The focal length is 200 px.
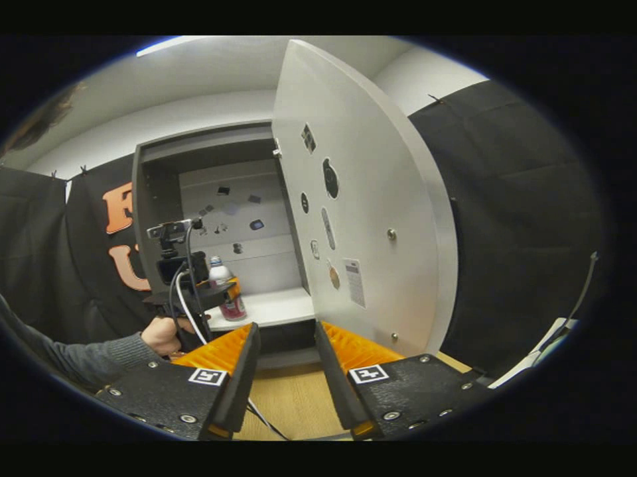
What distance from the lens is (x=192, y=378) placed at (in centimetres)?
4.8

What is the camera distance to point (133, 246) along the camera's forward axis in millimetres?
446

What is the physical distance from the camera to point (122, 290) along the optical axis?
1.343 feet

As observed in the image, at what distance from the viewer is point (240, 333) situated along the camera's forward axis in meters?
0.115

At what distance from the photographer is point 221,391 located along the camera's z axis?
0.047 meters

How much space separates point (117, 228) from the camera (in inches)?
15.99

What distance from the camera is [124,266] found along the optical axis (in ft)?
1.365

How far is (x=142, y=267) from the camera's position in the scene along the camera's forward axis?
1.533 ft
